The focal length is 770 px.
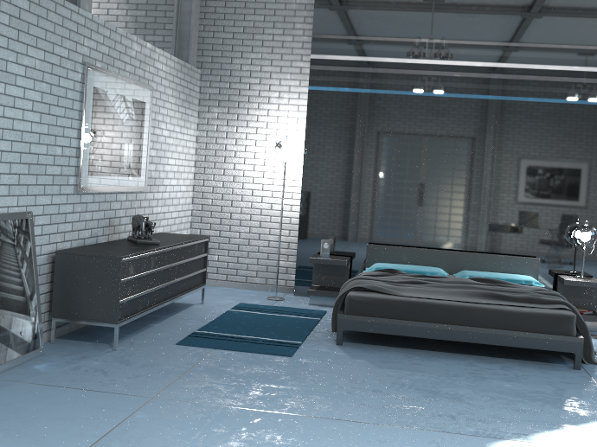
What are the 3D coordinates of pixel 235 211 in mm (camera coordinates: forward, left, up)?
(8899, 726, 142)

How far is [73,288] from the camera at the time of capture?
560cm

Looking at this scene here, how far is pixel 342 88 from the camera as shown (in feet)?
27.8

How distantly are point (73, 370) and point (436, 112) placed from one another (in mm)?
4958

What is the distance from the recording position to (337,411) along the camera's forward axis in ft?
14.7

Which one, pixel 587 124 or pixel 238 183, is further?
pixel 238 183

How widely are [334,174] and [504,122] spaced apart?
193 cm

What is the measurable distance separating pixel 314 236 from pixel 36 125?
3.95m

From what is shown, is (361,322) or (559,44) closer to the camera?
(361,322)

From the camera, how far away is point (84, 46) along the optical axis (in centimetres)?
589

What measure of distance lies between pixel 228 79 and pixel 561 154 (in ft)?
12.4

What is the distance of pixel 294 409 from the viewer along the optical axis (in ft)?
14.7

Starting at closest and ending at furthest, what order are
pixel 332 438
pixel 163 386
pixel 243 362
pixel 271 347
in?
pixel 332 438, pixel 163 386, pixel 243 362, pixel 271 347

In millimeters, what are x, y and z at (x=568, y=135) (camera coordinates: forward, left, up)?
(8112, -2870, 940)

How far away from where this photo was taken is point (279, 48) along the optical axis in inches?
343

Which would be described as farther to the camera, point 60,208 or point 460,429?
point 60,208

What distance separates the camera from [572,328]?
19.6ft

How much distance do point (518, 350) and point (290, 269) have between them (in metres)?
3.06

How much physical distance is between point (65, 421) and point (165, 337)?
2.12 m

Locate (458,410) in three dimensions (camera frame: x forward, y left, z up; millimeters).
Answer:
(4675, -967, -1129)

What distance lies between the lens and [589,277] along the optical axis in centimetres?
794

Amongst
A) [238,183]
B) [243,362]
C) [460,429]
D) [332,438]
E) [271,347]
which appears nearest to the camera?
[332,438]

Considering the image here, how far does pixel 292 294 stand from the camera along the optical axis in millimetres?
8783
